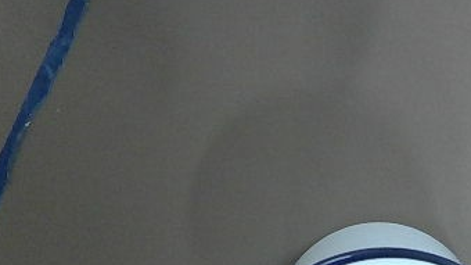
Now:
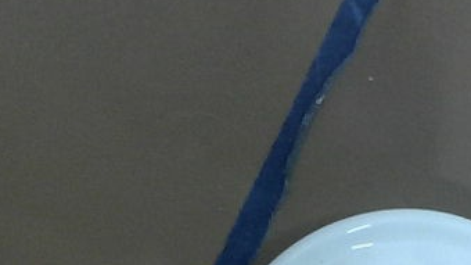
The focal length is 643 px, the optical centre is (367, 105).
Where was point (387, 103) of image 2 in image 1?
[72, 125]
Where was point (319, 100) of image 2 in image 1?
[27, 124]
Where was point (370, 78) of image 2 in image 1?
[61, 110]
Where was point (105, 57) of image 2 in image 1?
out of view
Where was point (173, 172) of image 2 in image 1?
out of view
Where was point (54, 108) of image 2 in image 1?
out of view
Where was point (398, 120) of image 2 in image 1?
[78, 134]
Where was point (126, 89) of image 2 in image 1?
out of view
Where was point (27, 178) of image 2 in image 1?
out of view
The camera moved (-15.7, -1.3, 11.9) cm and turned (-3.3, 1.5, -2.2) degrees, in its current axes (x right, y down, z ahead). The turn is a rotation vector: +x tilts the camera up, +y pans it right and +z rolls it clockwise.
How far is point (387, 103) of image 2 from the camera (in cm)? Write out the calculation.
In image 1: (72, 125)
Lens distortion: small
With the camera's turn undone = (72, 125) rotated by (3.3, -1.5, 2.2) degrees = (51, 76)
Disparity in x = 51 - 387 = -336 px
Pixels from centre = 51 - 367 = -316 px
Depth = (focal length · move right - pixels from centre · move ahead) / disparity = (643 · (-15.7) - (-316) · 11.9) / (-336) = (-10095.1 - (-3760.4)) / (-336) = -6334.7 / (-336) = 18.9 cm
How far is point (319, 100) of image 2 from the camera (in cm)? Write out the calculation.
In image 1: (27, 124)
Lens distortion: small
With the camera's turn undone = (27, 124) rotated by (3.3, -1.5, 2.2) degrees = (5, 73)
Disparity in x = 5 - 319 = -314 px
Pixels from centre = 5 - 367 = -362 px
Depth = (focal length · move right - pixels from centre · move ahead) / disparity = (643 · (-15.7) - (-362) · 11.9) / (-314) = (-10095.1 - (-4307.8)) / (-314) = -5787.3 / (-314) = 18.4 cm
